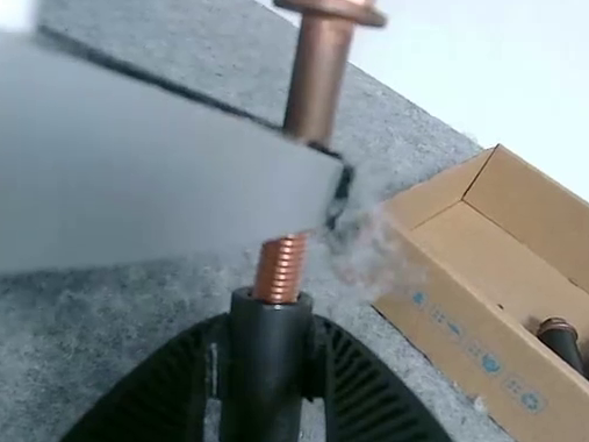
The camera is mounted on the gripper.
Operator: Can you measure the spot at [166, 2] to the sleeve located at [260, 404], in centimeters? Digits only.
Robot: 47
Operator: does the sleeve located at [260, 404] exceed 20 centimetres in distance from the camera
Write 1 for yes and 0 for no.
Robot: 0
Operator: depth check: the spot at [576, 43] beyond the spot at [277, 173]? Write 1 for yes and 0 for no.
Robot: 1
